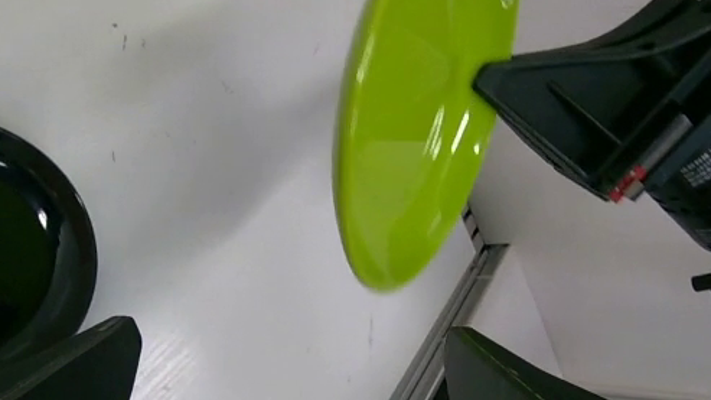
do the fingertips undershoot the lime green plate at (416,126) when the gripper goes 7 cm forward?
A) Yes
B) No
A) Yes

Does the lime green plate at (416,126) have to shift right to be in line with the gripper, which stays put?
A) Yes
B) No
B) No

